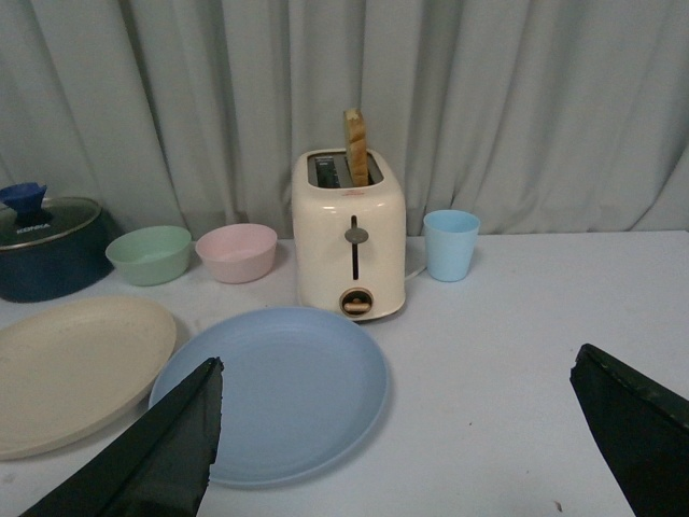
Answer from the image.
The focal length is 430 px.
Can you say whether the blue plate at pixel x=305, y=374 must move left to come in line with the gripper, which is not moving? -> no
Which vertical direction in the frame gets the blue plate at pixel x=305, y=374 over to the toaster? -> up
